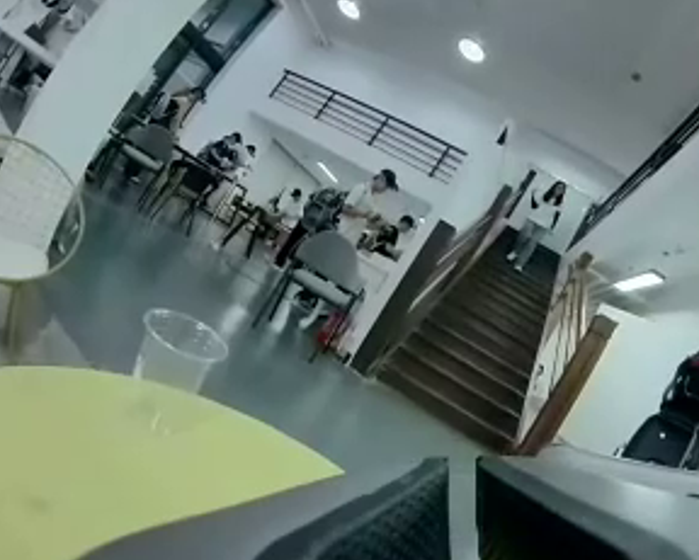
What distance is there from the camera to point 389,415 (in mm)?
2163

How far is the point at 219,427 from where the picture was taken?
48.0 centimetres

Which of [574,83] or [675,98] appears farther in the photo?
[574,83]

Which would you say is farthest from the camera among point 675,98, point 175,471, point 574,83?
point 574,83

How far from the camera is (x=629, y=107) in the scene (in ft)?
14.36

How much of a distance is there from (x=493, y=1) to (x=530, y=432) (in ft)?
19.57

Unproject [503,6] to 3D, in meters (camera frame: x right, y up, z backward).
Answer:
(2.087, 4.283, -4.496)

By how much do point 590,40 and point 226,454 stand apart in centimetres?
621.4

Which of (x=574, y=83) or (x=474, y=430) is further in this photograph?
(x=574, y=83)

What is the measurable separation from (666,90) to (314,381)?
5964 mm

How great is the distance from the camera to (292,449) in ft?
1.69

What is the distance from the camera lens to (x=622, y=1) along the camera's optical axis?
312.4cm

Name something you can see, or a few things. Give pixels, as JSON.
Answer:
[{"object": "clear cup", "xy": [178, 350]}]

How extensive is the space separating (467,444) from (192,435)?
223.5 centimetres

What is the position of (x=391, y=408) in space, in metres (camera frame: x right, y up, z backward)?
(0.249, -0.835, -2.306)

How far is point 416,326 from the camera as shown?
3.21 metres

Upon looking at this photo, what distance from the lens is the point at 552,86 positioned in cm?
517.5

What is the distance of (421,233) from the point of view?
8.561ft
